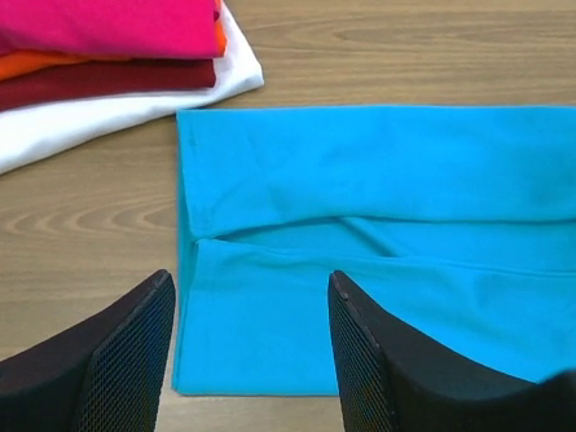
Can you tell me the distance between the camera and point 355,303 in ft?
0.378

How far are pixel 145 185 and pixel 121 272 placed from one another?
69mm

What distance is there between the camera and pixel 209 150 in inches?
15.05

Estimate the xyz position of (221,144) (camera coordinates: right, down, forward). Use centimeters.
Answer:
(-5.1, -5.5, 38.6)

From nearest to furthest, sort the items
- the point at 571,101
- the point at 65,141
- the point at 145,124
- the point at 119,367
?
the point at 119,367, the point at 65,141, the point at 145,124, the point at 571,101

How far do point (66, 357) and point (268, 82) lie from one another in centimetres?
37.2

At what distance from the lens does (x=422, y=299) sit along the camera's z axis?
0.361 m

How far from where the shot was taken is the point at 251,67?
1.329ft

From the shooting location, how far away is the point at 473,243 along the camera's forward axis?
38.2 cm

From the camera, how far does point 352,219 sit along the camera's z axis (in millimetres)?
376

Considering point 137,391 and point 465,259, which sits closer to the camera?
point 137,391

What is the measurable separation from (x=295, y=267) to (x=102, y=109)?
18.7cm

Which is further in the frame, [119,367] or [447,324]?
[447,324]

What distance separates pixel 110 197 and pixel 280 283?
144mm

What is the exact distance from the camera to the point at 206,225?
14.07 inches

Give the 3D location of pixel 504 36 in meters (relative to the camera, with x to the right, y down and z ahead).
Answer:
(0.198, -0.164, 0.469)

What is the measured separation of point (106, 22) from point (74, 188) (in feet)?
0.410

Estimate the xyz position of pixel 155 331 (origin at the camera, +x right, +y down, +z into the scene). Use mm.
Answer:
(-32, 28, 121)

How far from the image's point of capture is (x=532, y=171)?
407 mm

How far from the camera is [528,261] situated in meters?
0.380

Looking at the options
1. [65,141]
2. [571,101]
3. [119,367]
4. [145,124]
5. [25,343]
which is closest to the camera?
[119,367]

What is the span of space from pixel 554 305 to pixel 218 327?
0.792ft

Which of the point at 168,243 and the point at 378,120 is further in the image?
the point at 378,120
